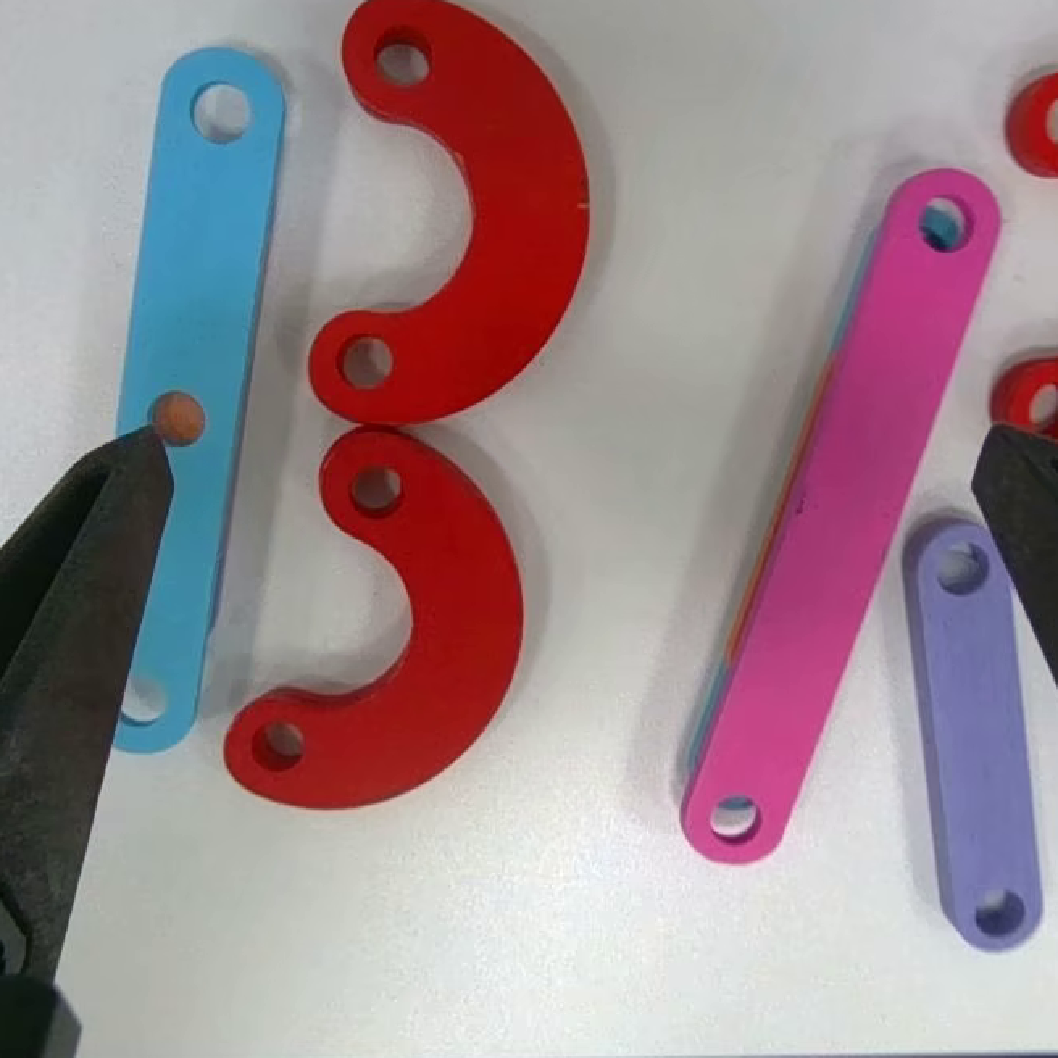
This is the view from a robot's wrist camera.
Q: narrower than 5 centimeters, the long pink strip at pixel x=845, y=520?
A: Yep
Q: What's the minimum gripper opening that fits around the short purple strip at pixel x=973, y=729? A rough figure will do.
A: Approx. 2 centimeters
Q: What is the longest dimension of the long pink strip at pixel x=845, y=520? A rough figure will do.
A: Approx. 13 centimeters
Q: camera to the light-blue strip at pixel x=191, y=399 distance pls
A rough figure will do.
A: Approx. 18 centimeters
